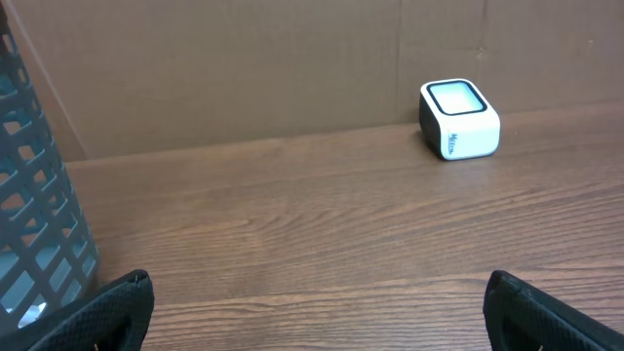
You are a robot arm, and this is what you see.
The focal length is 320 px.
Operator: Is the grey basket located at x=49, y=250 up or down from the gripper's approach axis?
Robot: down
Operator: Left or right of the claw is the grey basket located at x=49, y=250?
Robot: left
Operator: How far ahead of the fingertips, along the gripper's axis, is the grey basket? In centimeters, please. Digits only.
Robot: 13
